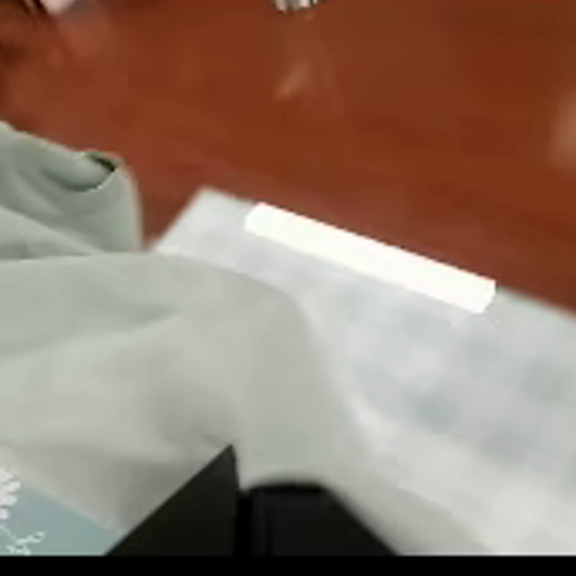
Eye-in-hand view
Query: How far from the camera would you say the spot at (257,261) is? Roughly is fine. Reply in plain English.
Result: The distance from the camera to the spot at (257,261) is 0.94 metres.
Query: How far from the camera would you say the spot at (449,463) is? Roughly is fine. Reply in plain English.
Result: The distance from the camera to the spot at (449,463) is 0.72 metres.
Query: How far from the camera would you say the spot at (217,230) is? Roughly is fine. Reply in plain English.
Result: The distance from the camera to the spot at (217,230) is 1.00 metres.
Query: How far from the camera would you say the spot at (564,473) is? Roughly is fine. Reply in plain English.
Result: The distance from the camera to the spot at (564,473) is 0.68 metres.
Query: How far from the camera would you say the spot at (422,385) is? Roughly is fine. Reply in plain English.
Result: The distance from the camera to the spot at (422,385) is 0.78 metres.
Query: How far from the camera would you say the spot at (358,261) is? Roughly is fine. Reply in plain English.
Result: The distance from the camera to the spot at (358,261) is 0.90 metres.
